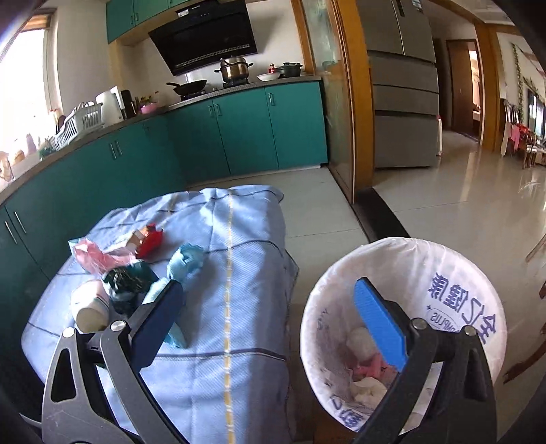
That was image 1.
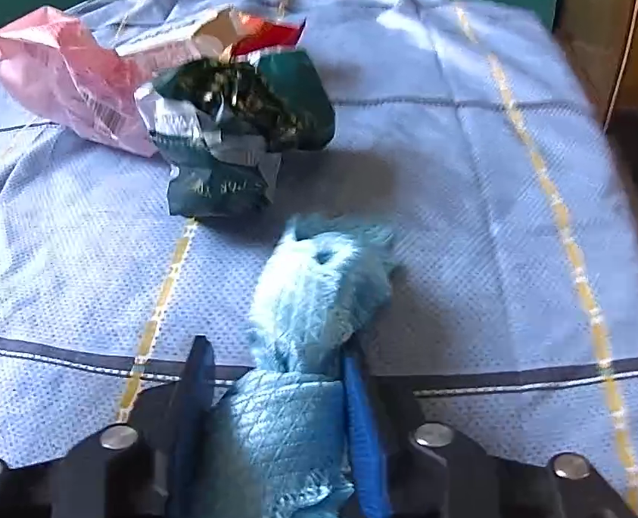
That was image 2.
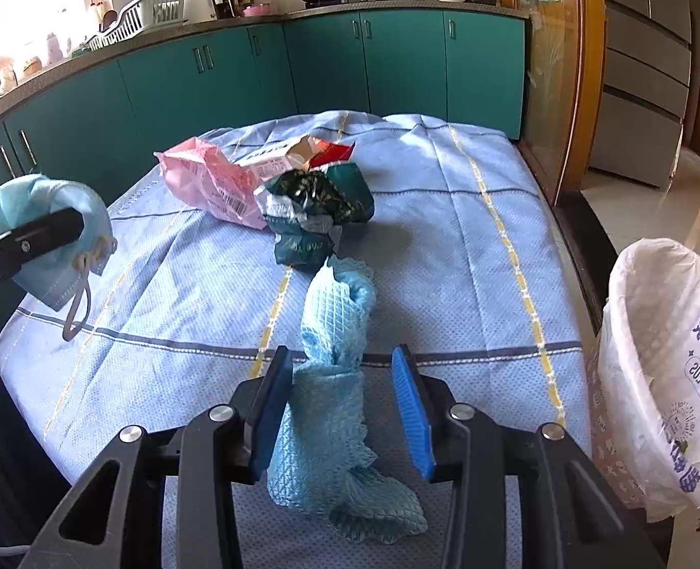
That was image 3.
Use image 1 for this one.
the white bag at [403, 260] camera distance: 282 mm
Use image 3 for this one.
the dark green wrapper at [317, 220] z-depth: 188 mm
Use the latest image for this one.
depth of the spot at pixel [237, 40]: 957 mm
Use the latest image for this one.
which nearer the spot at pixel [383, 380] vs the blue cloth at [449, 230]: the spot at pixel [383, 380]
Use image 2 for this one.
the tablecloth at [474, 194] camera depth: 197 mm
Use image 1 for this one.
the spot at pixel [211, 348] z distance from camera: 185 mm
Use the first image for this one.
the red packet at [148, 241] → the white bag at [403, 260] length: 424 mm
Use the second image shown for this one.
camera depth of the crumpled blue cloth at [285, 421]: 99 mm
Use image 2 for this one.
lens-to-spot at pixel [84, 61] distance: 170 mm
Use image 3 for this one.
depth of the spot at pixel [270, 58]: 1226 mm
